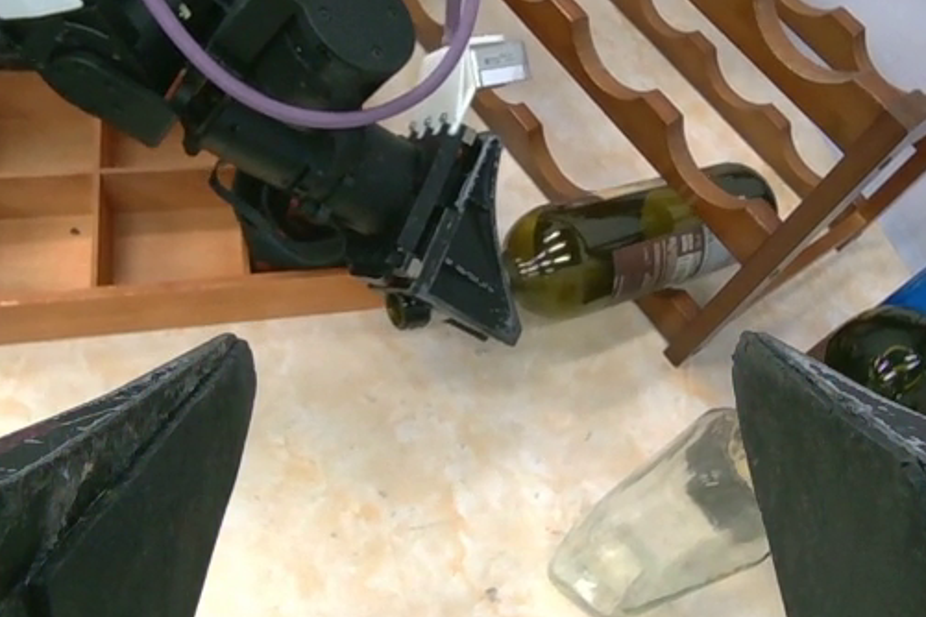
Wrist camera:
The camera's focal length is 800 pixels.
Which side of the wine rack at 888,124 do I nudge, left or right, so it ends up closer to the middle of the image? -> Right
To push the dark green wine bottle at 910,355 away from the gripper, which side of it should your hand go on, left or right, as seen from the camera? -> Left
If someone wants to set a spoon beside the dark green wine bottle at 910,355 on the same side as the gripper, which side, left or right, in the camera's view should they use? -> Left
